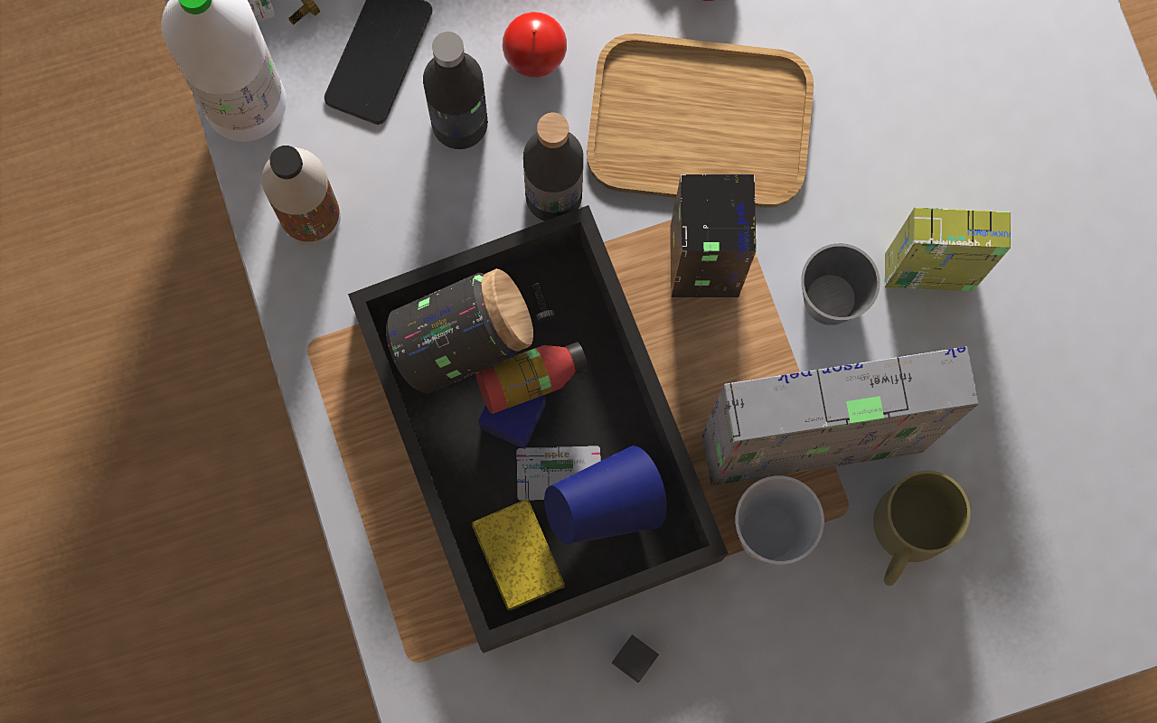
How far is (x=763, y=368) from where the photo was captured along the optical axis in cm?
209.4

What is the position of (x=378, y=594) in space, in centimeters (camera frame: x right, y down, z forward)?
(-20.3, 23.6, 204.6)

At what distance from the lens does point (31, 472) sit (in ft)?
9.158

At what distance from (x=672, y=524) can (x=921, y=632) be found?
275mm

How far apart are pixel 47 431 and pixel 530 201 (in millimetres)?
1027

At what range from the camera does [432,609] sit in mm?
2043

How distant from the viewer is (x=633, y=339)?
2.023 m

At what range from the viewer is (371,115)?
7.010ft

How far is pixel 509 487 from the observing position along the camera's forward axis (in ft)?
6.775

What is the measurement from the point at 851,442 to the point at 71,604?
51.06 inches

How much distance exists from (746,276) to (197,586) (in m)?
1.089

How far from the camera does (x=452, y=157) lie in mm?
2137

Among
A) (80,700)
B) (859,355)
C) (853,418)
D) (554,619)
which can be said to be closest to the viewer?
(853,418)

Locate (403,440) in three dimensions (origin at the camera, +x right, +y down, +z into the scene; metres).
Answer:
(-0.174, 0.079, 2.001)

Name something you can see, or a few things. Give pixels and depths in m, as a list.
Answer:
- tray (699, 116): 2.145 m

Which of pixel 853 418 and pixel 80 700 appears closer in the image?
pixel 853 418

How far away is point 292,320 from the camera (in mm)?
2101

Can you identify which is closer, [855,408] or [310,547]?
[855,408]
